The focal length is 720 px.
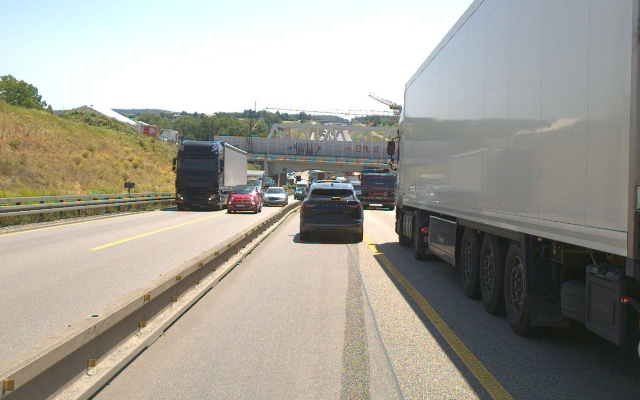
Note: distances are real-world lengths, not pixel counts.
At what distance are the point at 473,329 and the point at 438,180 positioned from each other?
5.09m

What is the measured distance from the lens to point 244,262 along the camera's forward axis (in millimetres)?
14421

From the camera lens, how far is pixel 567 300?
667cm

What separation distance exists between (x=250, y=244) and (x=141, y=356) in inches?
412

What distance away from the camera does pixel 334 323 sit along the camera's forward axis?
8144 millimetres

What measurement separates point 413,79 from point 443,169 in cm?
458

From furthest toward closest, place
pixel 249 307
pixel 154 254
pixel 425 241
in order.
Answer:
1. pixel 154 254
2. pixel 425 241
3. pixel 249 307

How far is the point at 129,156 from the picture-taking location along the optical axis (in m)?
66.9

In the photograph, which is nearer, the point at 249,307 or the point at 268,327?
the point at 268,327

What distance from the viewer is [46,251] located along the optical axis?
52.8ft

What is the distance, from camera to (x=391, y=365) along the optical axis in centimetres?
619

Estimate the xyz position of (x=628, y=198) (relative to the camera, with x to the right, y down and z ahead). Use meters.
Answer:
(2.08, -0.01, 4.80)

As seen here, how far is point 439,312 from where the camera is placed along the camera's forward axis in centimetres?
905

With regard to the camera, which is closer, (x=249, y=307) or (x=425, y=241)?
(x=249, y=307)

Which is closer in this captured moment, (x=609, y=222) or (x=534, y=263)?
(x=609, y=222)

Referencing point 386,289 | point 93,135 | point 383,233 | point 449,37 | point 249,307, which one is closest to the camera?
point 249,307

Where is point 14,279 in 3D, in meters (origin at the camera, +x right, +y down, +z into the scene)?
(-4.77, 1.19, 11.37)

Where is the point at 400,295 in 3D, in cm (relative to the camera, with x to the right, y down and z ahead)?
(117, 131, 1038)

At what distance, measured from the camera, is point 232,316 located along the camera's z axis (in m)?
8.62

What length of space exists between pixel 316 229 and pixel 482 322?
11.2 metres

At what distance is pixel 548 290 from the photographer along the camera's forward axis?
6.72 metres

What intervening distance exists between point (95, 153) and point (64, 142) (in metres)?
5.03

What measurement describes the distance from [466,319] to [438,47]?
19.3ft
